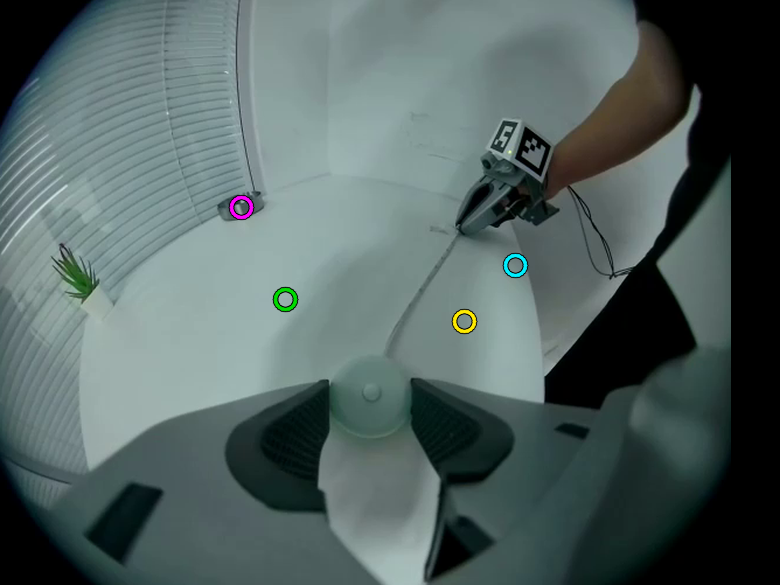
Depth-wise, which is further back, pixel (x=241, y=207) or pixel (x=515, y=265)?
pixel (x=241, y=207)
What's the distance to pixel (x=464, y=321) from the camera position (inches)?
6.3
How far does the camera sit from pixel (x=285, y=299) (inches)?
6.9
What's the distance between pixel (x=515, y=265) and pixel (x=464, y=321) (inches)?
7.0
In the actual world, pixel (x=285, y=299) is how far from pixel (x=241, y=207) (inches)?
11.2
